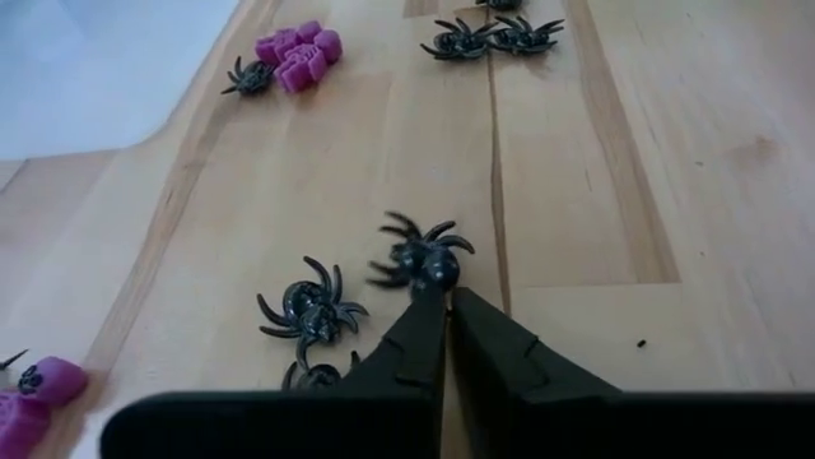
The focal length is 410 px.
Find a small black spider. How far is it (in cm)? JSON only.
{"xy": [522, 40], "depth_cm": 17.2}
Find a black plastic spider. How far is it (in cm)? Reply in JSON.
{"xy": [250, 78], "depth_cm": 19.7}
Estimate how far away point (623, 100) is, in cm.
14.4
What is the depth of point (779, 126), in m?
0.125
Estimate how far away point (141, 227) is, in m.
0.157
